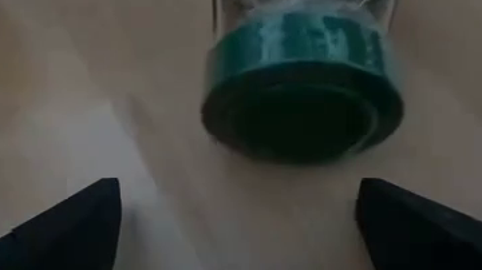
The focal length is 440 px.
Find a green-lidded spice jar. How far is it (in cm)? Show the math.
Pixel: (304, 104)
Opposite edges: (214, 20), (390, 20)
Size in the image = 390 − 214 = 176 px
Physical size ≈ 3.8 cm
Depth = focal length × physical size ÷ size in the image = 440 × 3.8 ÷ 176 = 9.5 cm
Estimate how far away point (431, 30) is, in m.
0.134
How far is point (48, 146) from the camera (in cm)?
12.6
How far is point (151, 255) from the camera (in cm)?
10.8
